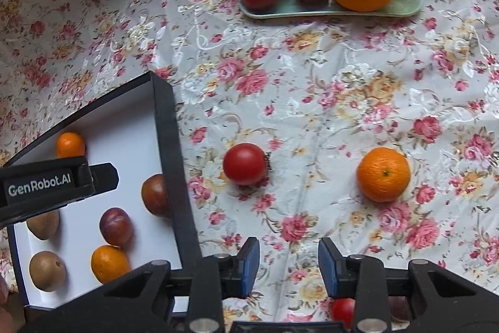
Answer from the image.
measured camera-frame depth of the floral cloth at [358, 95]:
0.23 metres
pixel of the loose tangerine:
[383, 174]
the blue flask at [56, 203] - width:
Not in this picture
